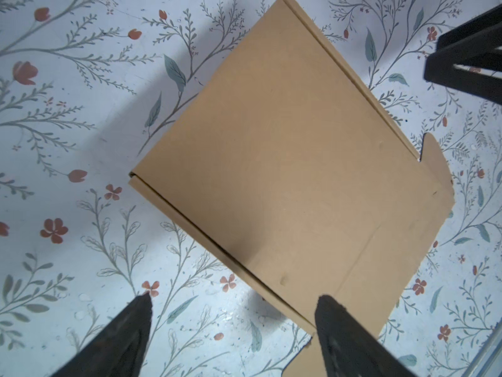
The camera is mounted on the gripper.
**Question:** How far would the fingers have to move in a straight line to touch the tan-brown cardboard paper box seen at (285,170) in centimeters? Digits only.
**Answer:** 7.8

